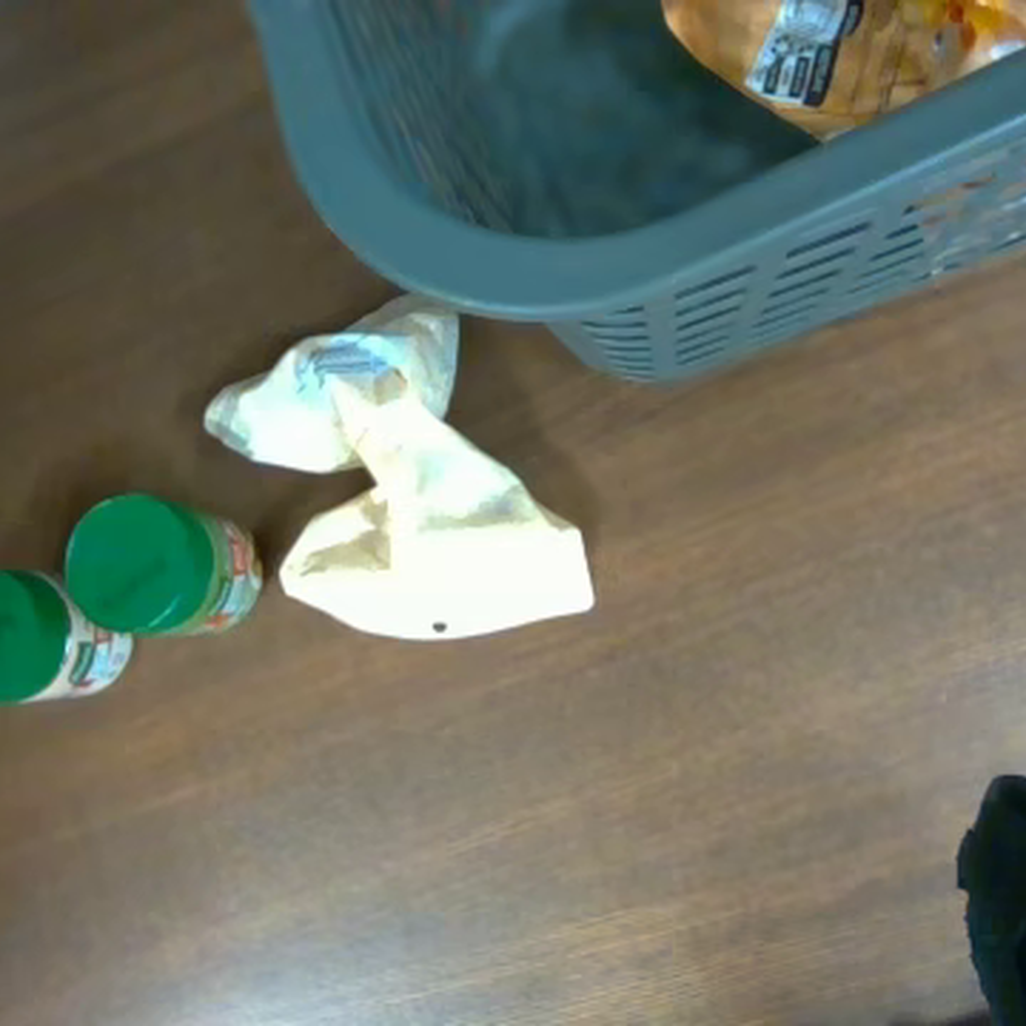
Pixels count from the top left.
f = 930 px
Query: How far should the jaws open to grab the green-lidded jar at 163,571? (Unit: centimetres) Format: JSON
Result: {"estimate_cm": 6.2}
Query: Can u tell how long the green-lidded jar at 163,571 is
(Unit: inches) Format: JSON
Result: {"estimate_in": 3.8}
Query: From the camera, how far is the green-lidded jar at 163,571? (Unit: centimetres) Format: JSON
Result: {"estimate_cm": 43.0}
